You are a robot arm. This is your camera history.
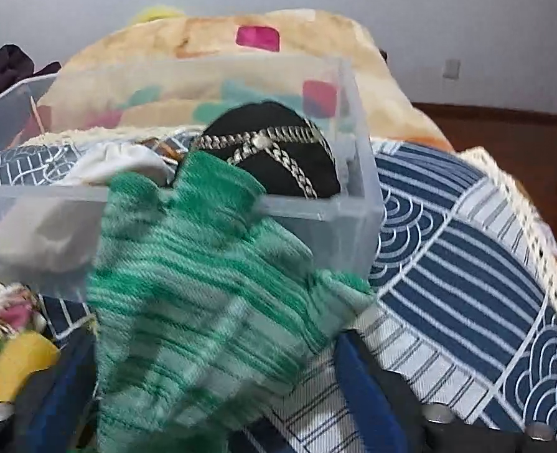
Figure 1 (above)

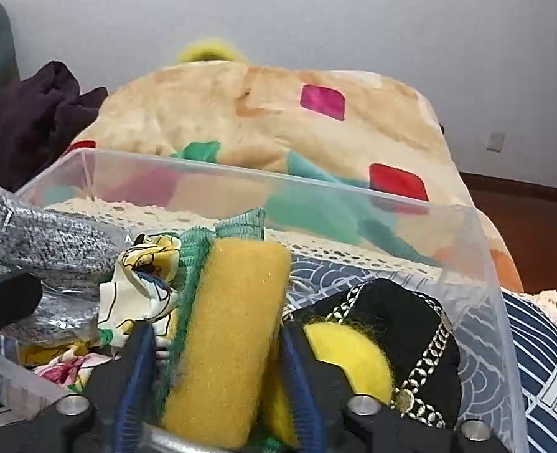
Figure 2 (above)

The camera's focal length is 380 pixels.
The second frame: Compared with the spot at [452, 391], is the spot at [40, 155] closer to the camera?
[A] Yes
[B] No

[B] No

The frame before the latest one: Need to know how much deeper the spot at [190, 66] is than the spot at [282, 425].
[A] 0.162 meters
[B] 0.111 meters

[B] 0.111 meters

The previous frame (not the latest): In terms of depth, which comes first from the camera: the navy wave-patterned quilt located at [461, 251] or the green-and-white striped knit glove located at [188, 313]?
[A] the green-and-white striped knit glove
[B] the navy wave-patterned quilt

[A] the green-and-white striped knit glove

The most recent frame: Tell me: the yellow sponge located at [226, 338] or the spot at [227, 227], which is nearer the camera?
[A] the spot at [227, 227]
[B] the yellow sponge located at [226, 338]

[B] the yellow sponge located at [226, 338]

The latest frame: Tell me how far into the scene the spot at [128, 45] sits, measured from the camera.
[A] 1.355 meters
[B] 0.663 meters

[A] 1.355 meters

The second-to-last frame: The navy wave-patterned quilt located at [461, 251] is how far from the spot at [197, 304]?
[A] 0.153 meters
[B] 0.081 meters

[A] 0.153 meters

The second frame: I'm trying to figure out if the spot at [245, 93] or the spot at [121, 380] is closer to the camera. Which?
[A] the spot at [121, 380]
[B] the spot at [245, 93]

[A] the spot at [121, 380]

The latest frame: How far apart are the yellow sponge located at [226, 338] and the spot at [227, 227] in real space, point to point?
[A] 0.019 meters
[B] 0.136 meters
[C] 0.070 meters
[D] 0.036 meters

[C] 0.070 meters

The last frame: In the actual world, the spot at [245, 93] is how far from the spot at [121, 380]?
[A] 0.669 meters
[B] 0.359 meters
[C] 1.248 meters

[A] 0.669 meters

